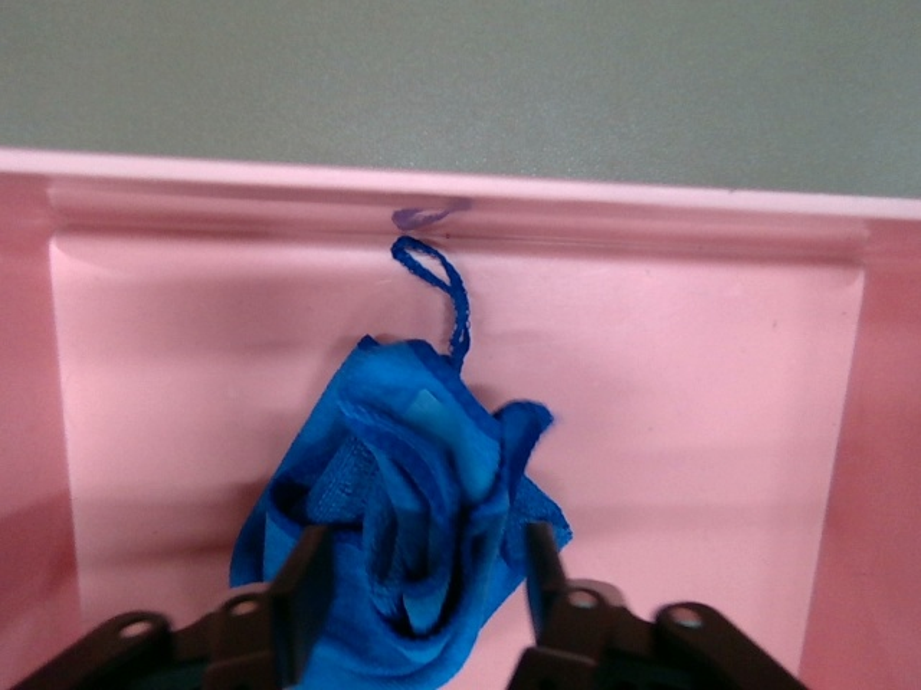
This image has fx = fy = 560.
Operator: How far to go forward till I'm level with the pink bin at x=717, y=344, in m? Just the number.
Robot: 0.054
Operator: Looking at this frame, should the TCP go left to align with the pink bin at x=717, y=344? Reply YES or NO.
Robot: NO
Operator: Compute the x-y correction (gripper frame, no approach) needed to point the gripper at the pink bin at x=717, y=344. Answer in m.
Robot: right: 0.108, up: 0.055
